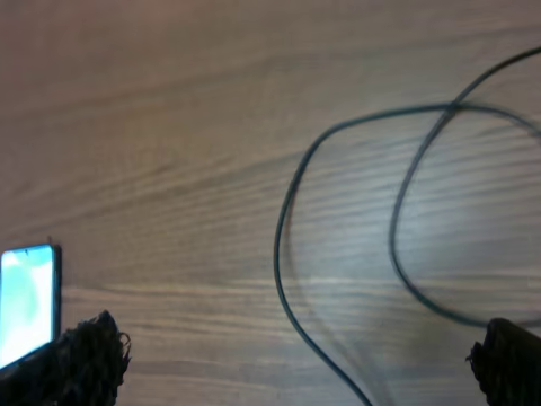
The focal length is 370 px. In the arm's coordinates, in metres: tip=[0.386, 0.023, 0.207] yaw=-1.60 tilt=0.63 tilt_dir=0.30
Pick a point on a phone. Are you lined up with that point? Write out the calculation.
Phone: pixel (29, 300)
Where the gripper would land, going straight down: (370, 284)
Offset right in the image ≈ -0.357 m
Offset up in the image ≈ -0.024 m
Image right, in the arm's axes = (cos(yaw), sin(yaw)) = (cos(-1.60), sin(-1.60)) = (-0.029, -1.000)
Image up, in the arm's axes = (-sin(yaw), cos(yaw)) = (1.000, -0.029)
Move = offset right × image right + offset up × image up = -0.357 × (-0.029, -1.000) + (-0.024) × (1.000, -0.029) = (-0.014, 0.358) m
New position = tip + move = (0.386, 0.023) + (-0.014, 0.358) = (0.372, 0.381) m
Length of the move = √((-0.014)² + 0.358²) = 0.358 m
Lined up (within 0.02 m)? 0.358 ≥ 0.02, so no
